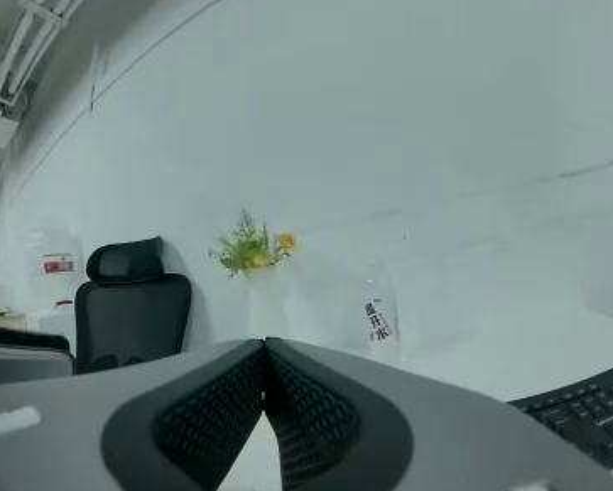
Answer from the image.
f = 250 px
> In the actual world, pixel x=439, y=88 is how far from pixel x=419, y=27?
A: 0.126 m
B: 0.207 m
B
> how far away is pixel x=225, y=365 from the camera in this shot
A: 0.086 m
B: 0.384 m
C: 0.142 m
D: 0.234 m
A
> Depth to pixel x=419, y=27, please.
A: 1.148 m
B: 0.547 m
B
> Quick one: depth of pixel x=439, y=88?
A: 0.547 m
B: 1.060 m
A
